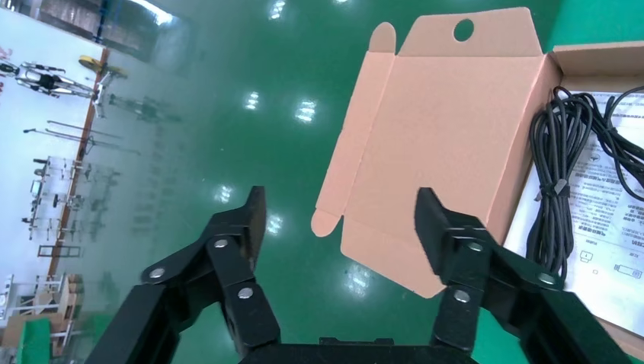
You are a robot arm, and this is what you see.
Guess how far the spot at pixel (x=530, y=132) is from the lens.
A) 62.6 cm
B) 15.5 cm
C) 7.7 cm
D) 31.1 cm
D
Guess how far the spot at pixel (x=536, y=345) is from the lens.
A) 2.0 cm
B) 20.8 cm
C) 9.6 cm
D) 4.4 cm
C
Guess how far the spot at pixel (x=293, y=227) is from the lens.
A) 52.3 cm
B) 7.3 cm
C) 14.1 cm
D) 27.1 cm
A
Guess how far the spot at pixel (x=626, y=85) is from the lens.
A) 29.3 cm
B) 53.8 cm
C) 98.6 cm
A
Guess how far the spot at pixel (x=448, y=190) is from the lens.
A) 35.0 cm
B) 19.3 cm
A
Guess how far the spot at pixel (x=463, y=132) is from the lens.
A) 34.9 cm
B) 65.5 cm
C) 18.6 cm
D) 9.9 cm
A
